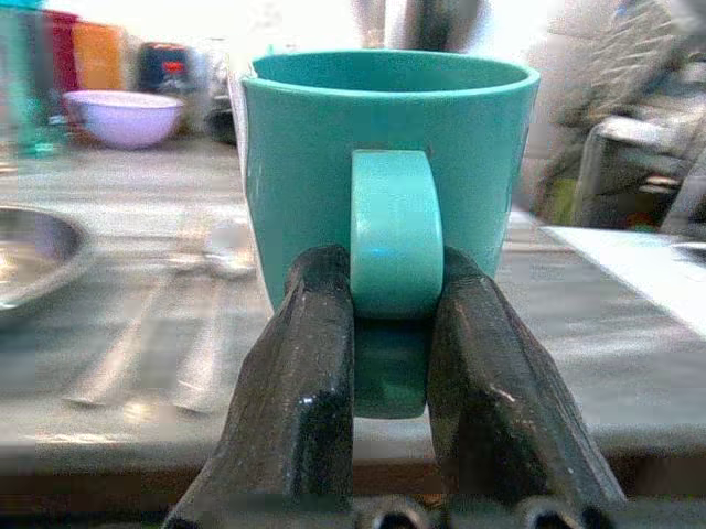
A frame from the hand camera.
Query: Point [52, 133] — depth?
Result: 0.565 m from the camera.
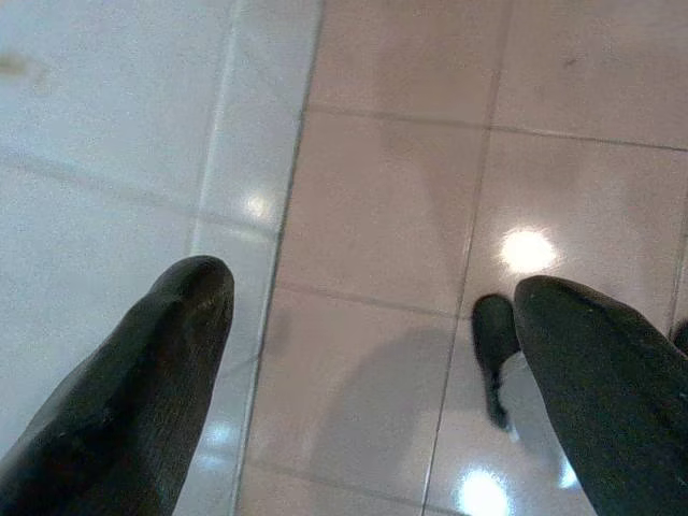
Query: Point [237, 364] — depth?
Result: 0.616 m from the camera.
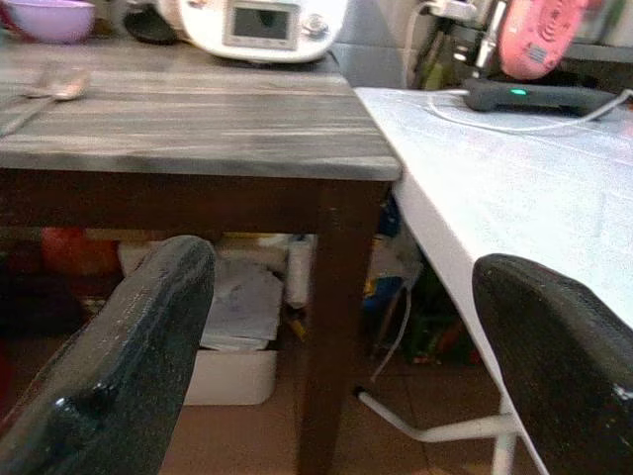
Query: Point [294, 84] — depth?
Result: 0.592 m from the camera.
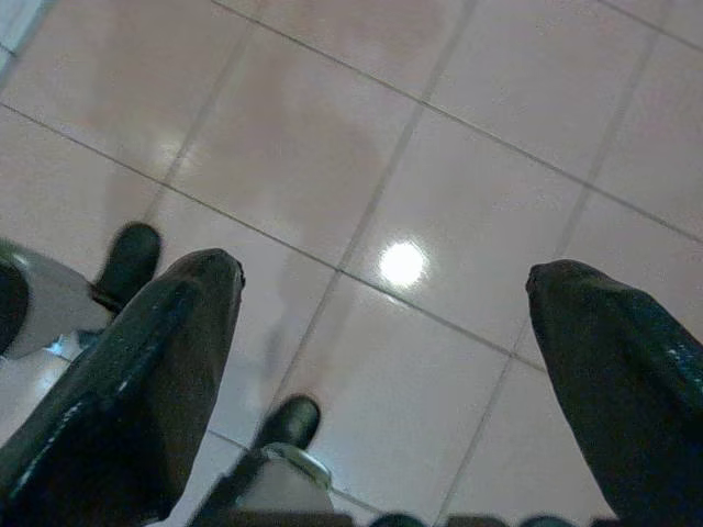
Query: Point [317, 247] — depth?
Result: 0.657 m from the camera.
